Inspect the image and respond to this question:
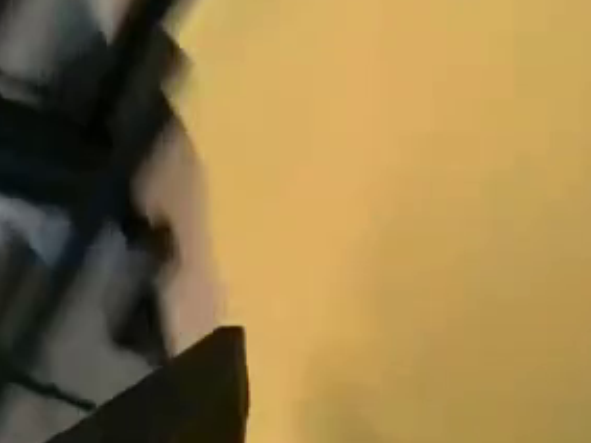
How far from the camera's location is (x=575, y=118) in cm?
12.9

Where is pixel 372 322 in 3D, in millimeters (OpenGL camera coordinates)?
(18, -24, -159)

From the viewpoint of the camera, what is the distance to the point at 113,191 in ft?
0.981

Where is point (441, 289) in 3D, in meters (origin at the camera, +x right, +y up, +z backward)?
(0.032, -0.015, -0.145)

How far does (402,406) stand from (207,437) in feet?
0.250

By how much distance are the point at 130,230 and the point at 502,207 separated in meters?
0.191

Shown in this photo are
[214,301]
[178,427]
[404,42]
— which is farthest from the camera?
[214,301]

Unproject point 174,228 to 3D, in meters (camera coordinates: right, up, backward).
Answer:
(-0.045, -0.003, -0.260)

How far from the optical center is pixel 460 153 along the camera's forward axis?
5.85 inches

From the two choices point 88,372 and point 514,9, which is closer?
point 514,9

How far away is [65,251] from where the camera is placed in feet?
1.030

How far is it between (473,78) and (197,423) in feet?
0.347

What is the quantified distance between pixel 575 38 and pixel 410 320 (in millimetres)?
68

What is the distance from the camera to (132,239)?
0.948 feet

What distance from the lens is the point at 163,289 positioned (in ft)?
0.845

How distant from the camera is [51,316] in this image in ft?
1.096

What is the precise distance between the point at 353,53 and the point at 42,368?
0.791 feet

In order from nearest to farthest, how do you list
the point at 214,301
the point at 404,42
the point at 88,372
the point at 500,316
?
the point at 500,316, the point at 404,42, the point at 214,301, the point at 88,372

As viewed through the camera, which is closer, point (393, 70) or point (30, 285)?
point (393, 70)

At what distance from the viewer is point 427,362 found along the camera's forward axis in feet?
0.470

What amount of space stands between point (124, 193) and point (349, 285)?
160 millimetres

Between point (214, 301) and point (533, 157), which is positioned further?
point (214, 301)

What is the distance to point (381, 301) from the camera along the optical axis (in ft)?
0.518
